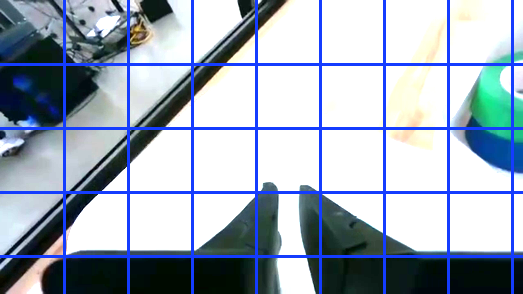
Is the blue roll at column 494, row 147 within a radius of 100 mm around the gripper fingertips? No
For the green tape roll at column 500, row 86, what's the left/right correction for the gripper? Right by 135 mm
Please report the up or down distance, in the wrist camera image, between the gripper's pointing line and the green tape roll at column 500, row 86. Up by 37 mm
